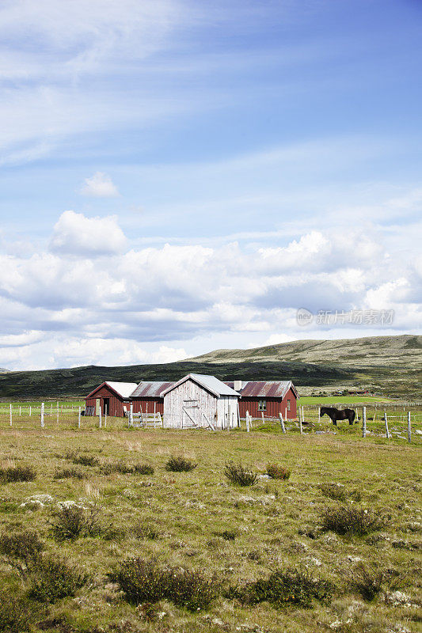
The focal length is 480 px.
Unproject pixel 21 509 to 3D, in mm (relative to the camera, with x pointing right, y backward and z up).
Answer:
(-5198, -13125, -5296)

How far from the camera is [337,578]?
9414 mm

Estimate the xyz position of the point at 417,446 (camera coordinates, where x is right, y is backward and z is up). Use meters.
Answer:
(14.26, -32.97, -8.99)

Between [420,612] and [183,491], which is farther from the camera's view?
[183,491]

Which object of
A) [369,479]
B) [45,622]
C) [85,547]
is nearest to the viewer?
[45,622]

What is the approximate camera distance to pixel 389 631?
24.0 feet

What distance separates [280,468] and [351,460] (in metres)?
7.40

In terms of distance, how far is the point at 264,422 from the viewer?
54.4m

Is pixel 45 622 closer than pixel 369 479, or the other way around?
pixel 45 622

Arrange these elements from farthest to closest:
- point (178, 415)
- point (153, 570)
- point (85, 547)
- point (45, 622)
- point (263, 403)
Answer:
point (263, 403)
point (178, 415)
point (85, 547)
point (153, 570)
point (45, 622)

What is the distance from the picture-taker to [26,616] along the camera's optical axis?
748 centimetres

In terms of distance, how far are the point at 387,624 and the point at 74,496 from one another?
10.1 metres

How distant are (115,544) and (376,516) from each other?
724cm

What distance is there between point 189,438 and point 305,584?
1104 inches

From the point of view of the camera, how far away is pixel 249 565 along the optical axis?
9.90 meters

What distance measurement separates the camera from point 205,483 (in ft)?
57.4

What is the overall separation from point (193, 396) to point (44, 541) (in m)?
41.4

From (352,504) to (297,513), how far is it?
2.21 metres

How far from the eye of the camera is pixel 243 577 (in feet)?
30.5

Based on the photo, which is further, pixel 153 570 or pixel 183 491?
pixel 183 491

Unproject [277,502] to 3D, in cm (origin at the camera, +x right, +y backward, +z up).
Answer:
(209, -1498, -582)

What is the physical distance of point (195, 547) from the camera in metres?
10.9

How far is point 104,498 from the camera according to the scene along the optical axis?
1485 cm
